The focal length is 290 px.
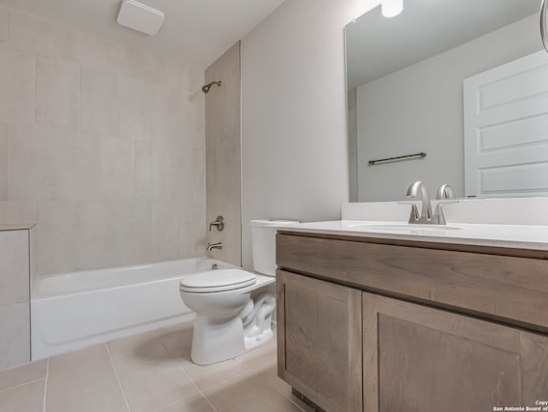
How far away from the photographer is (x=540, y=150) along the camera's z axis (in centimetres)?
103

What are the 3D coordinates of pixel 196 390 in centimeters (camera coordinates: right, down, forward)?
(-37, 87, 135)

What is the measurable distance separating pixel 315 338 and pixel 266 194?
1286 mm

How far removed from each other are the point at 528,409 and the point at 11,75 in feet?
10.2

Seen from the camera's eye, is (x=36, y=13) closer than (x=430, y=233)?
No

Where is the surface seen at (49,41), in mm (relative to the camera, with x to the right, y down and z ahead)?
(-1718, -1251, 2150)

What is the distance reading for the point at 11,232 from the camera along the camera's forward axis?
1.54 metres

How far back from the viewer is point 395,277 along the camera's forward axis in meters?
0.83

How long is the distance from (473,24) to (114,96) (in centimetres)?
252

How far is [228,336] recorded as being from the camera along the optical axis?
64.7 inches

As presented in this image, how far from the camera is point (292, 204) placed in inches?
78.1

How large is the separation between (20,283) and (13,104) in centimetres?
133

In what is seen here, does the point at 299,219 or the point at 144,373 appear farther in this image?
the point at 299,219

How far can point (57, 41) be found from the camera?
218 centimetres

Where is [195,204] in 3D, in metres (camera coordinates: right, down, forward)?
(-0.81, -0.02, 2.89)

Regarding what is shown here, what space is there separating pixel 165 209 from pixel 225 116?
1.05 meters

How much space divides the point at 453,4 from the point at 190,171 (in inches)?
91.8

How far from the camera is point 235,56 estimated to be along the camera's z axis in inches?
99.5

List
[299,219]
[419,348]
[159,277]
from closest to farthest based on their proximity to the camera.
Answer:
[419,348], [299,219], [159,277]

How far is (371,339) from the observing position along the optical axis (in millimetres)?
895

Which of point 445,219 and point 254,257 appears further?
point 254,257

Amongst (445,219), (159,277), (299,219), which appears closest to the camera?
(445,219)

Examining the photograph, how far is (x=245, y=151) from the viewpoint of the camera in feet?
7.95
